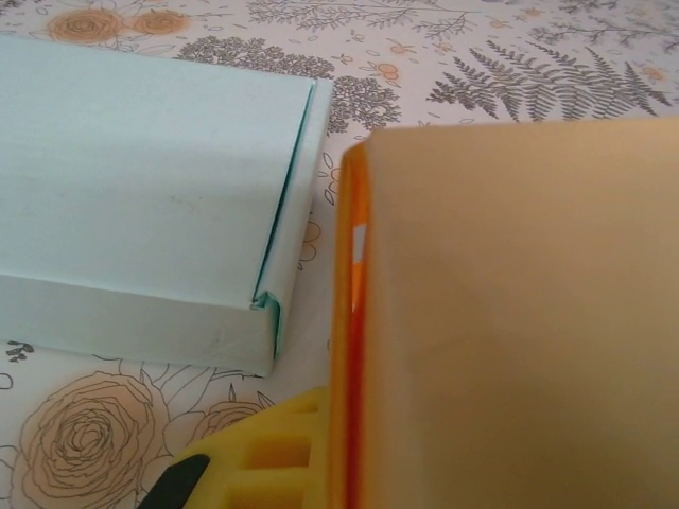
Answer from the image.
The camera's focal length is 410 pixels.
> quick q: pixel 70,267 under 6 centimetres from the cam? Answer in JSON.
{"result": false}
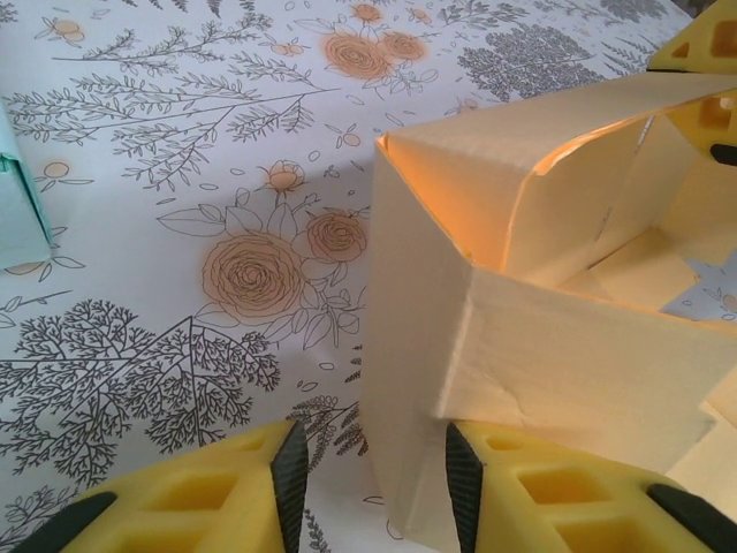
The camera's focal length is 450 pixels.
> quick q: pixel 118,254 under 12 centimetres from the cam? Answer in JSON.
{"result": false}
